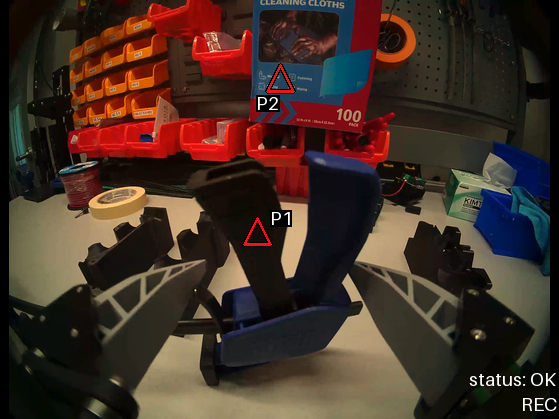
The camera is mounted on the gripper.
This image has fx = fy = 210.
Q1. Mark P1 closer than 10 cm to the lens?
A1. yes

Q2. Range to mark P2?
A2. Somewhere near 29.0 cm.

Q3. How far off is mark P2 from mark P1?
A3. I get 29.3 cm.

